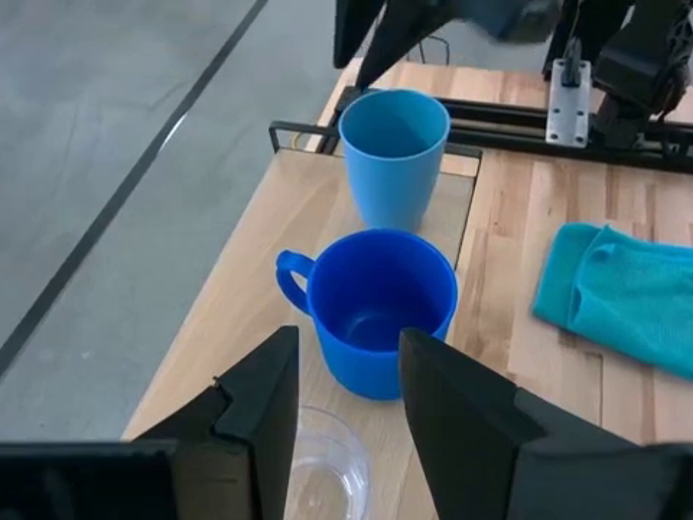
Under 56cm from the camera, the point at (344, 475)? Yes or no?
Yes.
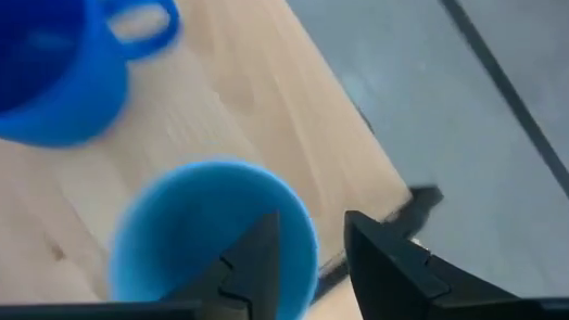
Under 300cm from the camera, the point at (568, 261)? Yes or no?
Yes.
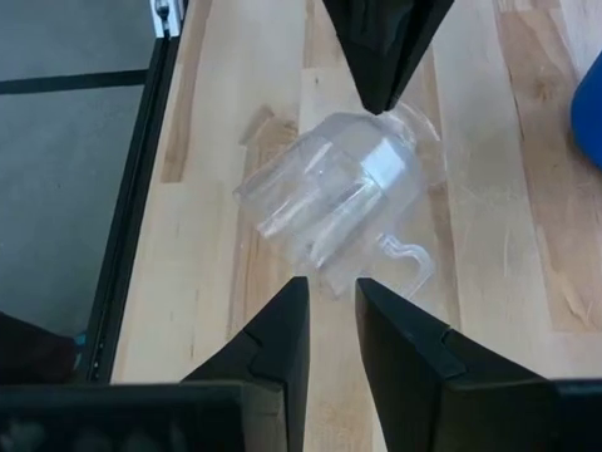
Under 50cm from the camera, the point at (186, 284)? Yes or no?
Yes.
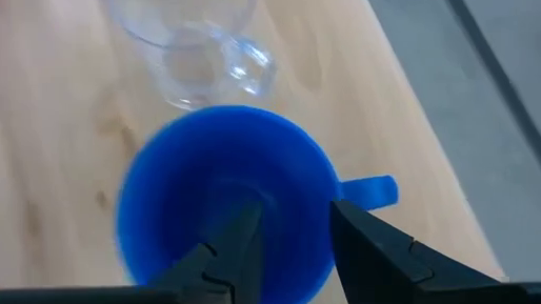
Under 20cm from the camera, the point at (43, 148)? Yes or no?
No.
